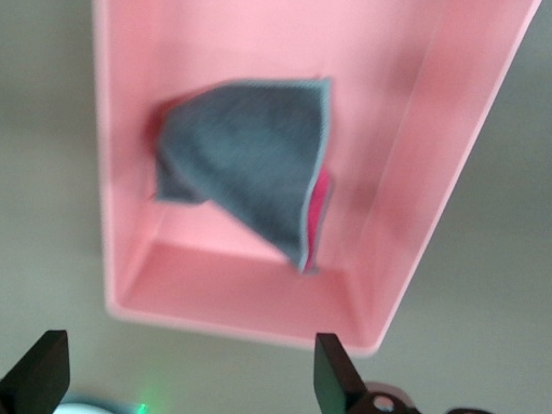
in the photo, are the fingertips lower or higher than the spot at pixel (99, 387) The fingertips are higher in the photo.
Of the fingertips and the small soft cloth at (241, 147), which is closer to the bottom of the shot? The fingertips are nearer the bottom of the shot than the small soft cloth at (241, 147).
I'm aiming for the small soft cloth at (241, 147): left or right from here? That's right.
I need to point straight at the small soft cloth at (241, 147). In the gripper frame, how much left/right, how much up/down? You'd move 2.7 centimetres to the right and 7.3 centimetres up.
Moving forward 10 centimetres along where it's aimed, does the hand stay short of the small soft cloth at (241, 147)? Yes
